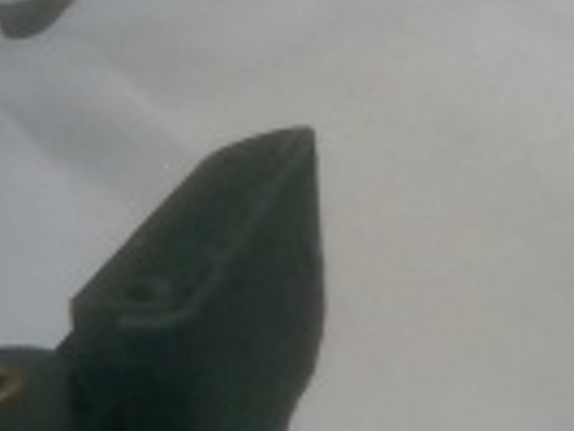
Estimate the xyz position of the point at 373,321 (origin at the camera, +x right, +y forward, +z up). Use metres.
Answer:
(0.023, 0.248, -0.027)

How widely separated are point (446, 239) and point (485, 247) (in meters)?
0.011

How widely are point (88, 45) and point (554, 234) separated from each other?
0.184 meters

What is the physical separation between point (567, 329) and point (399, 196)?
0.064 metres

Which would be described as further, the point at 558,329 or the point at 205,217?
the point at 558,329

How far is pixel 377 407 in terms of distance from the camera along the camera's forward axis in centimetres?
23.4

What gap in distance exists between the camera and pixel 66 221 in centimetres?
30.1

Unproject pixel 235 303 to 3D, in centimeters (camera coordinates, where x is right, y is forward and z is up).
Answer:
(-0.4, 7.7, -0.7)

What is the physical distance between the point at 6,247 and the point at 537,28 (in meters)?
0.172

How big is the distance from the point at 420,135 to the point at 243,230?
0.202 meters

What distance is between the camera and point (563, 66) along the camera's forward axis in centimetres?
27.4

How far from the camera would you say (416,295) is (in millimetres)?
248

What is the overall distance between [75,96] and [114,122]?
0.070ft

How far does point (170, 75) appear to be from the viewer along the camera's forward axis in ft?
1.069

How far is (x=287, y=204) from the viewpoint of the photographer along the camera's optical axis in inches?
3.49

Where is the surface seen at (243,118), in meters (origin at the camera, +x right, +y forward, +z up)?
(-0.012, 0.304, 0.031)

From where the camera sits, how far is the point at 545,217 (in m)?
0.248

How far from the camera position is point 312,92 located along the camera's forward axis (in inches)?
11.87

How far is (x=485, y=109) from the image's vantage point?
0.275m
